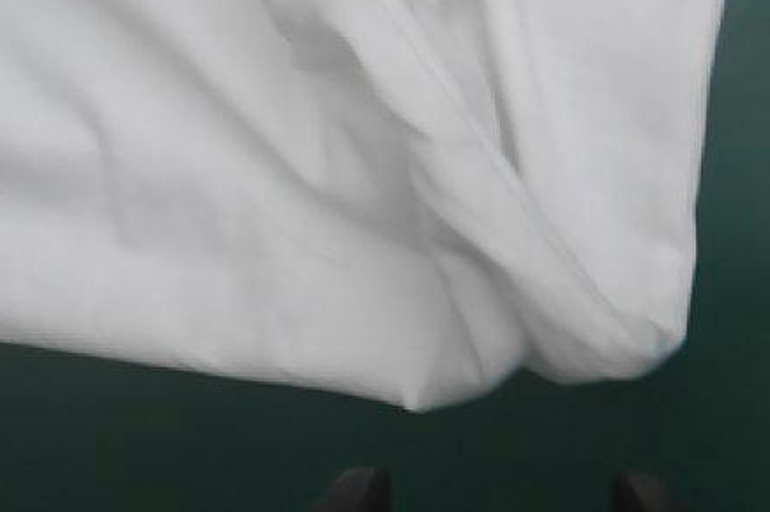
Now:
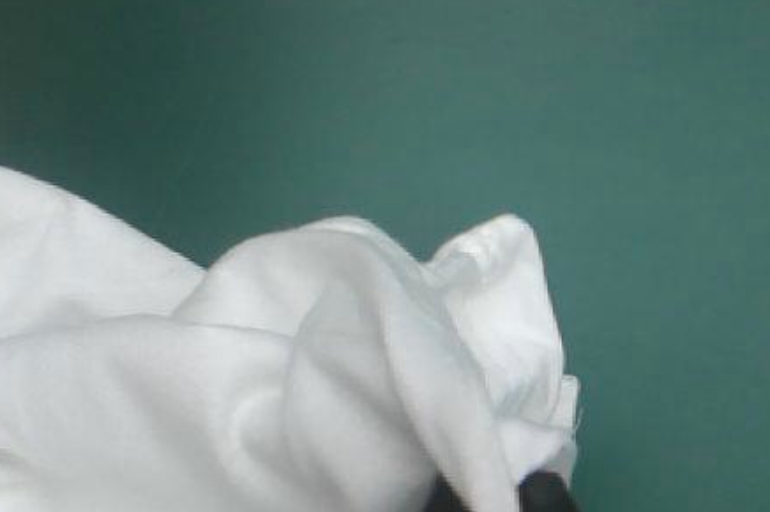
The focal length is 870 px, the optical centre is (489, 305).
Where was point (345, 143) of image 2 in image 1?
out of view
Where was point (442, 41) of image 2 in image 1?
out of view
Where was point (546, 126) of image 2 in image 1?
out of view
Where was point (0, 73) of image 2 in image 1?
out of view
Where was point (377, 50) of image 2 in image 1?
out of view
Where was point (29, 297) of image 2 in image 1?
out of view
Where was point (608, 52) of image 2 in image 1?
out of view
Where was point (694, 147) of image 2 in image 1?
out of view
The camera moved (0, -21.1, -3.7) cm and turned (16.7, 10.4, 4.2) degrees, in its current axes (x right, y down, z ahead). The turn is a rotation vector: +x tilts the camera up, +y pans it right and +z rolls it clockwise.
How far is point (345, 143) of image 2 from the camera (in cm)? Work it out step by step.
In image 1: out of view, so can't triangulate
Depth ~ 25.8 cm
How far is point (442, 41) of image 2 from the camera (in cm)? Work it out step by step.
In image 1: out of view, so can't triangulate
Depth ~ 26.2 cm
